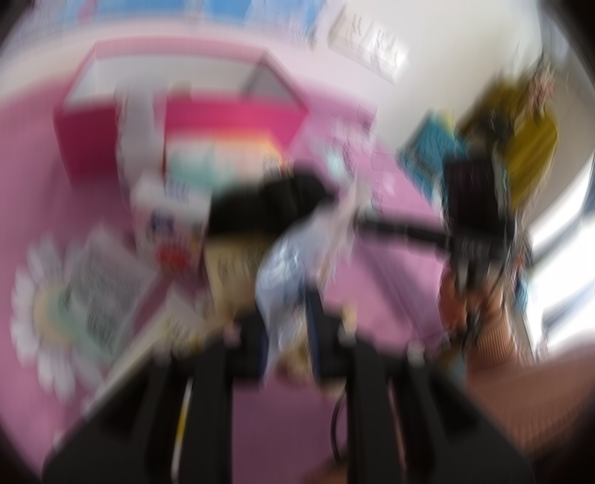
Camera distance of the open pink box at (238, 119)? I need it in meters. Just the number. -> 0.214
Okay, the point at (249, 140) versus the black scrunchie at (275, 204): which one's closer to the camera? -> black scrunchie at (275, 204)
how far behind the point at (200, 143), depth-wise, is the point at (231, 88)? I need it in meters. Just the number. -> 0.134
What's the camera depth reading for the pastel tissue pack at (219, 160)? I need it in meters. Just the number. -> 0.189
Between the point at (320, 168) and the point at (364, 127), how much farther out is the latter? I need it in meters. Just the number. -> 0.232
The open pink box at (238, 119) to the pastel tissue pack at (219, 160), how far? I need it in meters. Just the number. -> 0.061
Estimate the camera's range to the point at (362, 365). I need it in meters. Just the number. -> 0.061
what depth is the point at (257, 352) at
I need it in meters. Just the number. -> 0.073
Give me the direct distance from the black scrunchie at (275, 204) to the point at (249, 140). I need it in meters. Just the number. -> 0.102
